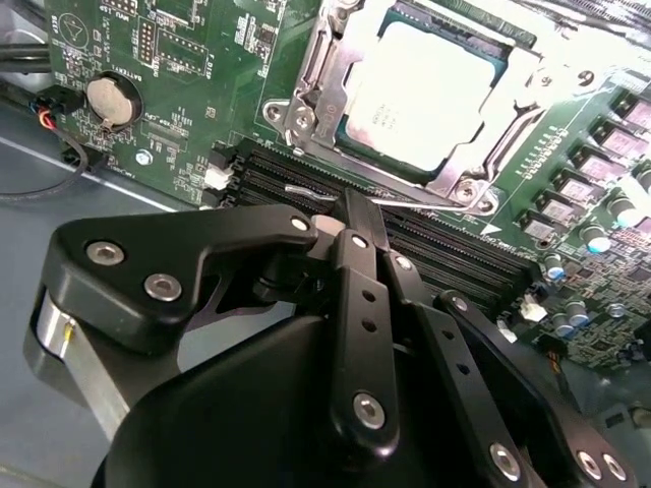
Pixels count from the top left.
Q: How far is the thin metal lever at (305, 190) from me, looking through this camera? I need it in meters. Number only.
A: 0.177
Q: What's the as-the-crow-flies distance from the cpu at (426, 92) to the green motherboard at (172, 61)? I need it in meters. Number only.
A: 0.099
Q: How far away does the green motherboard at (172, 61) sit from the point where this was shot? I need it in meters. Number only.
A: 0.158
Q: Which is at less depth: the cpu at (426, 92) or the spot at (217, 276)?
A: spot at (217, 276)
Q: what's the real distance the thin metal lever at (305, 190) to the spot at (236, 418)
I need it in meters. Number only.
A: 0.124
Q: With the spot at (236, 418) as zero, what's the depth of the spot at (296, 116)? I need it in meters. Number only.
A: 0.092
Q: Determine whether the spot at (252, 188) is located at a distance greater than 0.3 m from the camera. Return a boolean.
A: False
